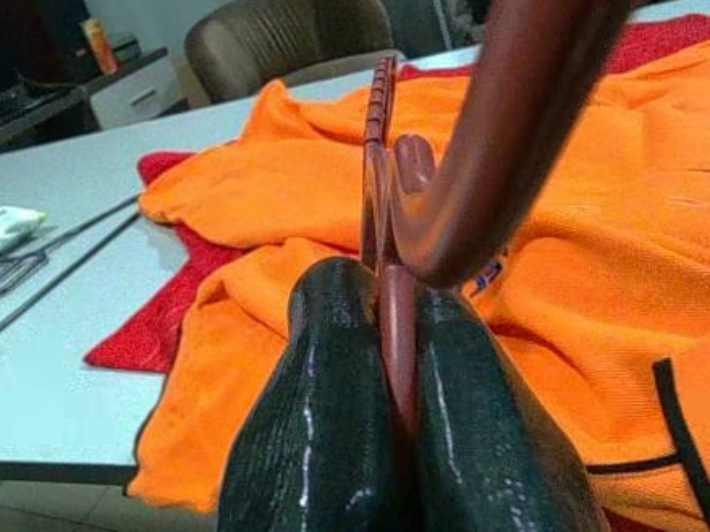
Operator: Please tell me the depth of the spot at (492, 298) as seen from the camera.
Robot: about 27.2 centimeters
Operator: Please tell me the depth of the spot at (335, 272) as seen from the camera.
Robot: about 8.5 centimeters
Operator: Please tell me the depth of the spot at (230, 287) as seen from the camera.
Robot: about 35.0 centimeters
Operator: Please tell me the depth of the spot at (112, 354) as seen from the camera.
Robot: about 42.4 centimeters
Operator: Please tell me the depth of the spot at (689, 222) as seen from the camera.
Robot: about 24.2 centimeters
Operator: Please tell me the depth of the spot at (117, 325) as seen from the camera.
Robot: about 46.4 centimeters
